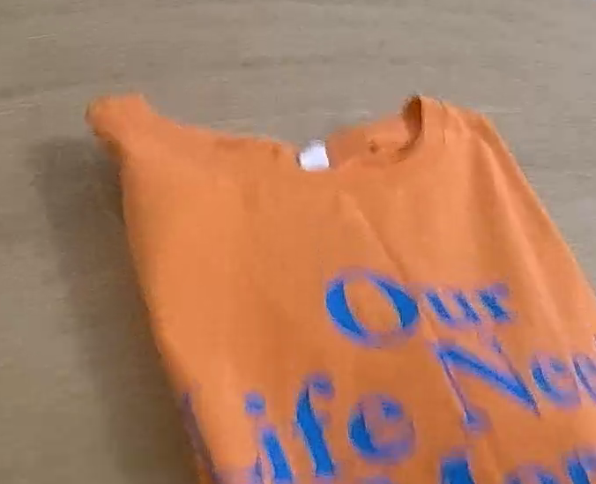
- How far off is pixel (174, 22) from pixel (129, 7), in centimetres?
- 4.4 centimetres
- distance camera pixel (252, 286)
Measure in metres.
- 0.248 metres
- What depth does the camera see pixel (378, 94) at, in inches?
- 17.5 inches
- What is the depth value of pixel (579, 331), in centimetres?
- 27.2 centimetres
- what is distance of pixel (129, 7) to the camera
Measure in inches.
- 19.3 inches
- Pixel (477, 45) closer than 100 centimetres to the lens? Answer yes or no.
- yes
